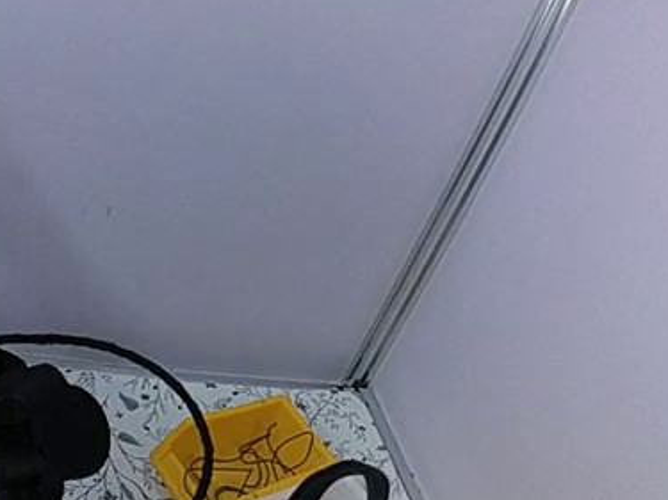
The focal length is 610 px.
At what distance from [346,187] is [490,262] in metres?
0.209

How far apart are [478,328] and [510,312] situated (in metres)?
0.060

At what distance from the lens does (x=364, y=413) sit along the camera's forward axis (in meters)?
0.875

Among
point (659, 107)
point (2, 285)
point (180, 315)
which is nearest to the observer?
point (659, 107)

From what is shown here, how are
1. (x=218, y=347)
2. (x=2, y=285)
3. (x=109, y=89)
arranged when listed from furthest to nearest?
(x=218, y=347) > (x=2, y=285) > (x=109, y=89)

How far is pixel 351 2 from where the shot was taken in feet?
2.091

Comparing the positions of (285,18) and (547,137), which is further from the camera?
(547,137)

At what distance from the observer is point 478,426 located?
0.730m

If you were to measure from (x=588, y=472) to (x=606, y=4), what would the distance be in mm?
534

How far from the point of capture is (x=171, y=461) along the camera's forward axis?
61.8 centimetres

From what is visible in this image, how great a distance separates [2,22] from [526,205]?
63.3cm

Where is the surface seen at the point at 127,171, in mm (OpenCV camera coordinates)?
(-239, -91, 671)

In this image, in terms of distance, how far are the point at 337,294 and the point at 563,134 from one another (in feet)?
1.273

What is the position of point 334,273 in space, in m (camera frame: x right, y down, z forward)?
(0.000, 0.032, 0.851)

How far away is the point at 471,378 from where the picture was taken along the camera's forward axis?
756 millimetres

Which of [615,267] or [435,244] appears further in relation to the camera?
[435,244]

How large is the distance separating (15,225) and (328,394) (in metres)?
0.499

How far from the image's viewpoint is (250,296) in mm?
827

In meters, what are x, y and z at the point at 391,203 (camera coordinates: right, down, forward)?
(0.077, -0.062, 0.813)

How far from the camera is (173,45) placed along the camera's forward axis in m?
0.607

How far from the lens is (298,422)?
0.701 m

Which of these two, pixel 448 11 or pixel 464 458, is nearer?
pixel 448 11

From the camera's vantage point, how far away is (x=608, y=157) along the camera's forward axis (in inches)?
24.22
